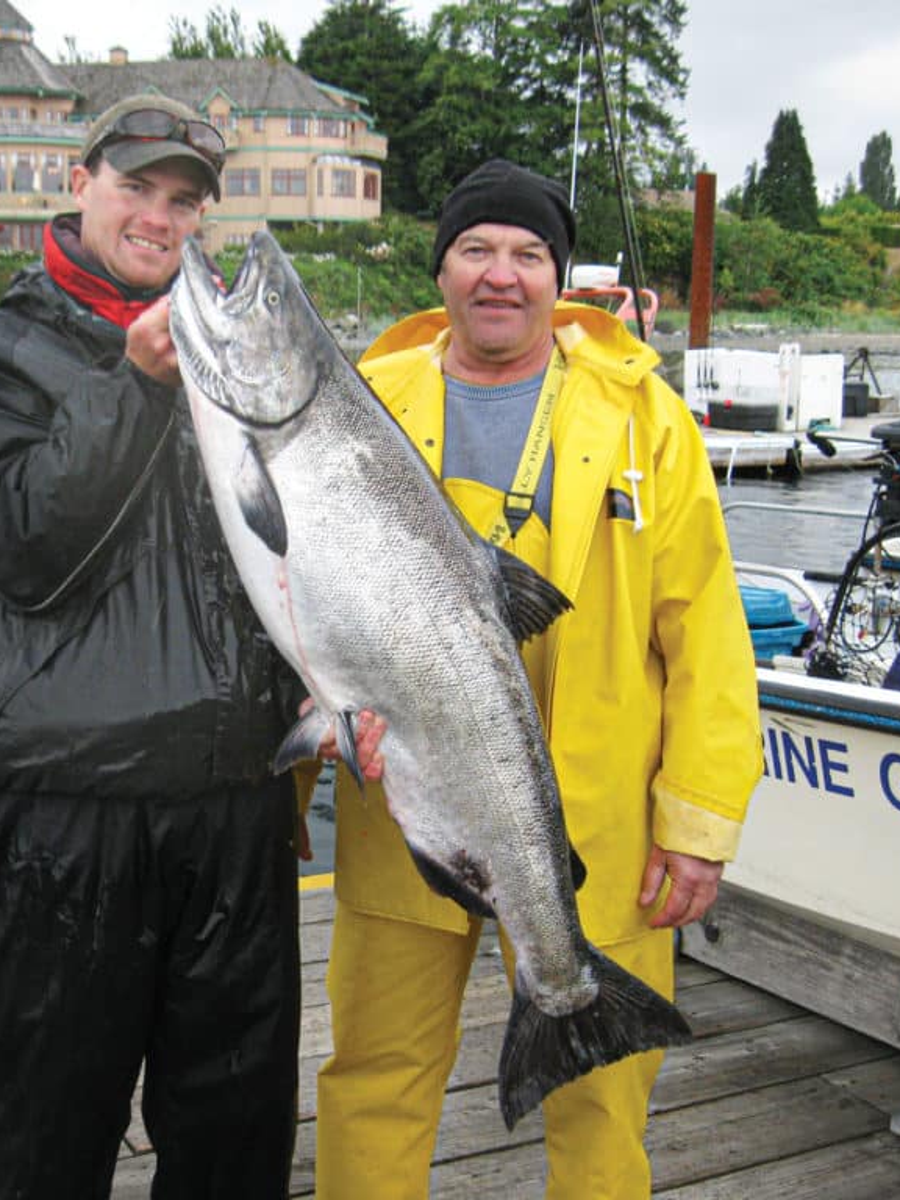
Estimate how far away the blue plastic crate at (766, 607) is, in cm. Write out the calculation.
Edge pixels: (739, 585), (801, 621)
Actual size ~ 27.5 cm
Size in the image = sqrt((801 - 739)**2 + (621 - 585)**2) = 72 px
Focal length ~ 1420 px
Distance = focal length * actual size / size in the image = 1420 * 27.5 / 72 = 542.4 cm
